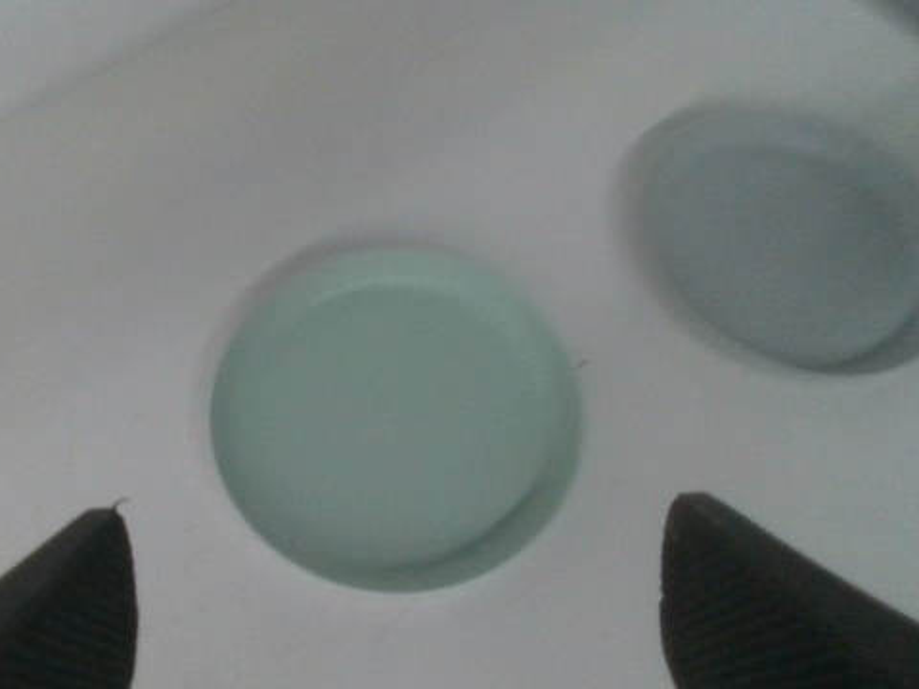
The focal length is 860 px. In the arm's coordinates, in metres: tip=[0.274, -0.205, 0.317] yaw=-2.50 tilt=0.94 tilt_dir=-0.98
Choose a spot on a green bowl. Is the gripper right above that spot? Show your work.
Green bowl: at (397, 425)
Where the gripper would land: below the image
Gap right in the image ≈ 0.027 m
Gap up in the image ≈ 0.163 m
Image right, in the arm's axes = (cos(yaw), sin(yaw)) = (cos(-2.50), sin(-2.50)) = (-0.801, -0.598)
Image up, in the arm's axes = (-sin(yaw), cos(yaw)) = (0.598, -0.801)
Move = gap right × image right + gap up × image up = 0.027 × (-0.801, -0.598) + 0.163 × (0.598, -0.801) = (0.076, -0.147) m
Target = tip + move = (0.274, -0.205) + (0.076, -0.147) = (0.350, -0.352) m
Distance to move = √(0.076² + (-0.147)²) = 0.165 m
Lined up (within 0.02 m)? 0.165 ≥ 0.02, so no
